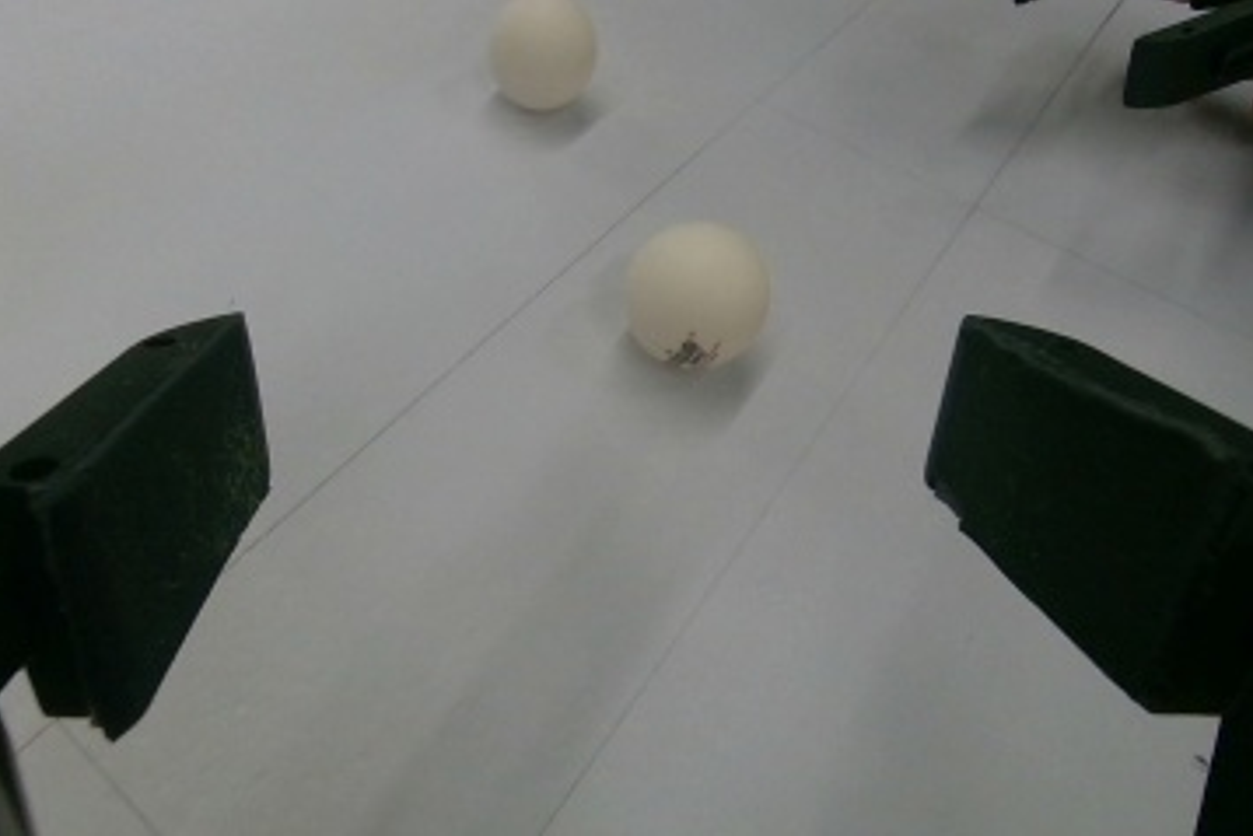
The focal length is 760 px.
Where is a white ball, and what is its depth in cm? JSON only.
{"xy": [694, 274], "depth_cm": 19.6}
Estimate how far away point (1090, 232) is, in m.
0.27
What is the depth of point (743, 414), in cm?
21.5
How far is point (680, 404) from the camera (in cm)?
21.5
